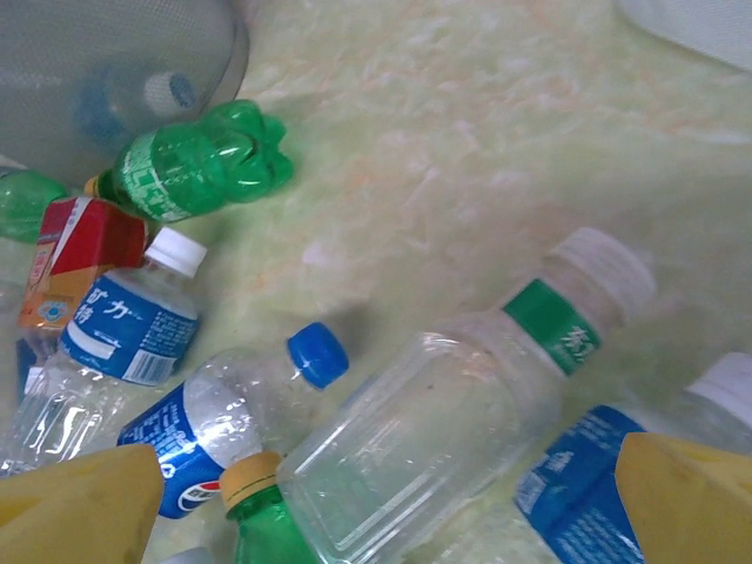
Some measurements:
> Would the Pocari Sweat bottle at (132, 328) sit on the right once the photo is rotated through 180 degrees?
Yes.
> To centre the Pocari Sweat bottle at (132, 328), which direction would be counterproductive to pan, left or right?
Right.
